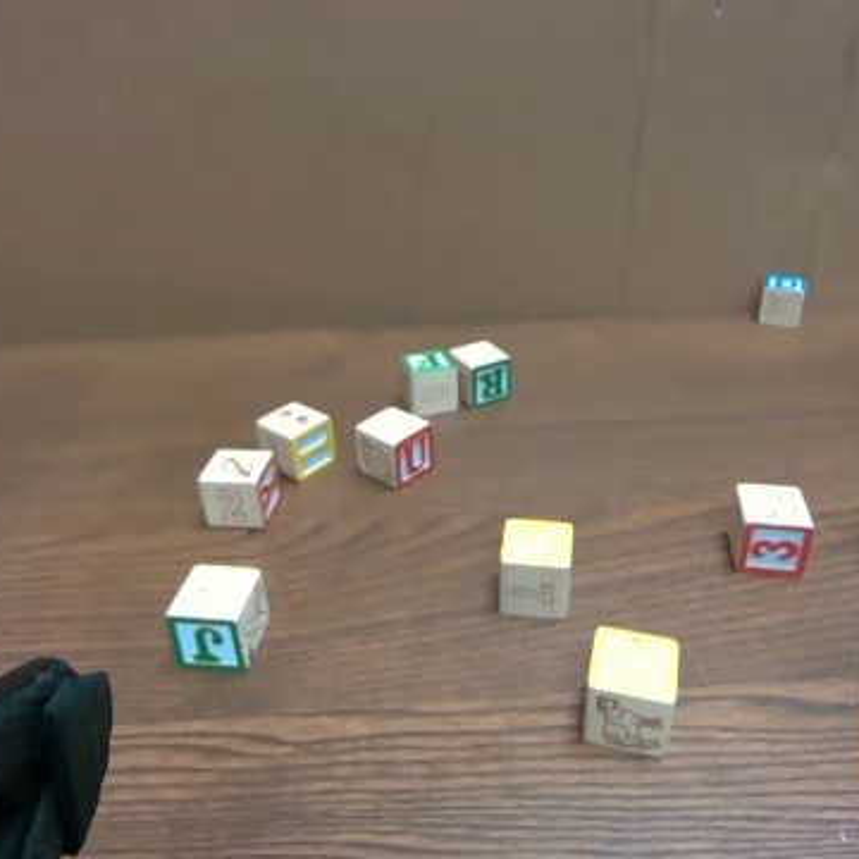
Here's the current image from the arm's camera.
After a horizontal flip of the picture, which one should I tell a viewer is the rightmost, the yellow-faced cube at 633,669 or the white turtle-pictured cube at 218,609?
the white turtle-pictured cube
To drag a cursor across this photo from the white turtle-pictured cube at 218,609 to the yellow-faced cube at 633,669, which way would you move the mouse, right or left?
right
